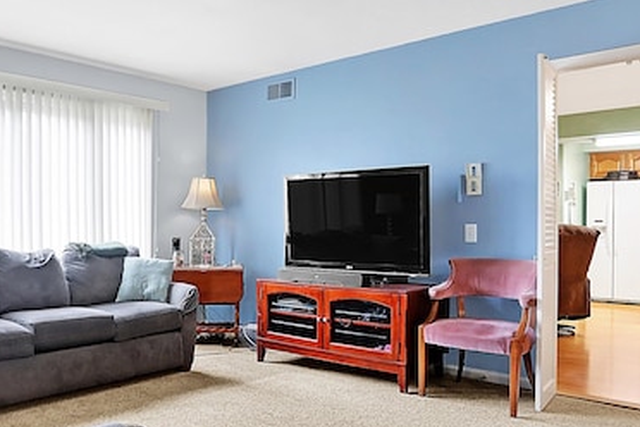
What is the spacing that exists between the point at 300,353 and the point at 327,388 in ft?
1.94

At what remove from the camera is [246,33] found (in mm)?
4310

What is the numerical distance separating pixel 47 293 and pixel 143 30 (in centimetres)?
198

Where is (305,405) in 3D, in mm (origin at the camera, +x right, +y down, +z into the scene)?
(-93, 1115, 3507)

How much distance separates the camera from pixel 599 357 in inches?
205

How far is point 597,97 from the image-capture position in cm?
702

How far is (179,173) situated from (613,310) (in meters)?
5.67

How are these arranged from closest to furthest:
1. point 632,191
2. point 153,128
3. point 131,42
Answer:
point 131,42, point 153,128, point 632,191

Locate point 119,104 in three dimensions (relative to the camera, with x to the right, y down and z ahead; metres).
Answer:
(-1.79, -0.98, 5.20)

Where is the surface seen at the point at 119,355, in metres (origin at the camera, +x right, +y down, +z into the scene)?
(-1.31, 0.93, 3.79)

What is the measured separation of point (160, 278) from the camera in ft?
14.6

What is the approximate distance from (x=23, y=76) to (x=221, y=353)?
270 centimetres

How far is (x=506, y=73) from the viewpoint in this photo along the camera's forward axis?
429cm

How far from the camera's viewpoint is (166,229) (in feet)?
18.5

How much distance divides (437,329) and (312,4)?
2.14 m

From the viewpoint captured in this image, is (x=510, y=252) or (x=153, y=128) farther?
(x=153, y=128)

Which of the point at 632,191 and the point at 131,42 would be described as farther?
the point at 632,191

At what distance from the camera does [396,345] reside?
4043 mm

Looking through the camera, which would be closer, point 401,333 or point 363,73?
point 401,333

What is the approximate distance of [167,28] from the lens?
4.12 meters

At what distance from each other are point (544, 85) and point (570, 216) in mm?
5805

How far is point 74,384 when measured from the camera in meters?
3.53

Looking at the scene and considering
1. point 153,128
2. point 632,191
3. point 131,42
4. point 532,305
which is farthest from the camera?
point 632,191
